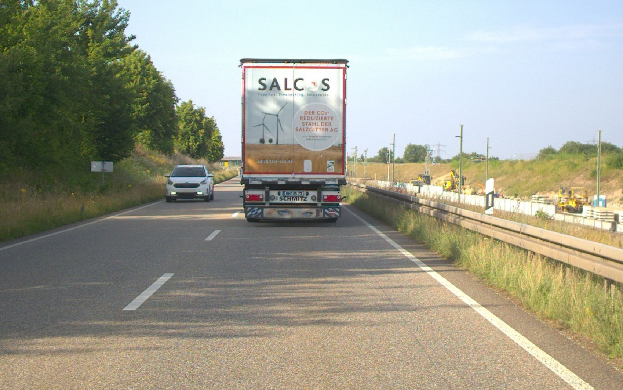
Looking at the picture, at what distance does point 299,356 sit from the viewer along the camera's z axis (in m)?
10.1

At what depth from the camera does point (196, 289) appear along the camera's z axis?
15425 mm

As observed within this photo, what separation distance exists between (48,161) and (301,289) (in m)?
36.1

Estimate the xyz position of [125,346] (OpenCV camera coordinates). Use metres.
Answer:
(-1.57, 1.26, 10.59)

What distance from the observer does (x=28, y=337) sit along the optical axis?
11136mm

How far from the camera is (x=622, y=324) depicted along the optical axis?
33.5 ft

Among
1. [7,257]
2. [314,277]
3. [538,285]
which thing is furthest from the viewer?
[7,257]

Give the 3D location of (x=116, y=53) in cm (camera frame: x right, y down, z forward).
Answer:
(-882, -636, 5672)

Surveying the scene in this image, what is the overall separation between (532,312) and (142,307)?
13.5 ft

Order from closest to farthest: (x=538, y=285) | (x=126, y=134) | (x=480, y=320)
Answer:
(x=480, y=320)
(x=538, y=285)
(x=126, y=134)

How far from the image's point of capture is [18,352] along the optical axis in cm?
1023

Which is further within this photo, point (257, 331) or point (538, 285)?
point (538, 285)

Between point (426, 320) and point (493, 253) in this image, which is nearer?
point (426, 320)

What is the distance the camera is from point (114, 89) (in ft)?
192

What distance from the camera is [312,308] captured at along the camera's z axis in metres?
13.6

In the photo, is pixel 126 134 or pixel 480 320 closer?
pixel 480 320

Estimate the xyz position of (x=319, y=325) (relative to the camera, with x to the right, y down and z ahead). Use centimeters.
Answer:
(8, 125, 1214)

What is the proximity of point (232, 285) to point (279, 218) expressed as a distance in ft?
44.9

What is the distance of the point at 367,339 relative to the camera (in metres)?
11.2

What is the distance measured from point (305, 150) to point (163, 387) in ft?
68.9

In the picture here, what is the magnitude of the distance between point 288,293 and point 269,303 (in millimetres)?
1208

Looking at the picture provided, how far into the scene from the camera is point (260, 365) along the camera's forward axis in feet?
32.0

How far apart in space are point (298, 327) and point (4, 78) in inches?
1230
